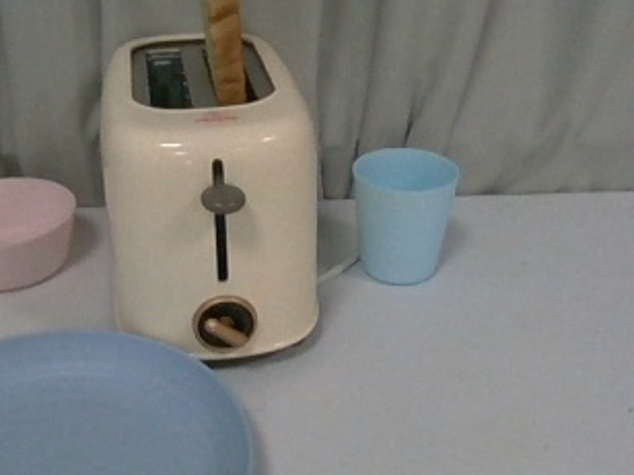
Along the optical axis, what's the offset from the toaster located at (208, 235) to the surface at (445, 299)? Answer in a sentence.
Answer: Depth difference is 14.0 cm.
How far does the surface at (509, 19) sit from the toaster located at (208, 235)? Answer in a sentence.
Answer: They're about 32.5 cm apart.
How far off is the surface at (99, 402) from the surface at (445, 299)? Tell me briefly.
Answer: 26.2 cm
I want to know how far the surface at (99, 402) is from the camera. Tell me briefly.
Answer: Roughly 49.0 cm from the viewpoint.
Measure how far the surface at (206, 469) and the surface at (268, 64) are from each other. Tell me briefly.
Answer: Close to 27.5 cm.
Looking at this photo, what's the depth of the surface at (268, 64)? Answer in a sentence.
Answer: I'd estimate 56.3 cm.
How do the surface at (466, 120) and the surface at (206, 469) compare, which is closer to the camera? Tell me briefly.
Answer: Closer: the surface at (206, 469)
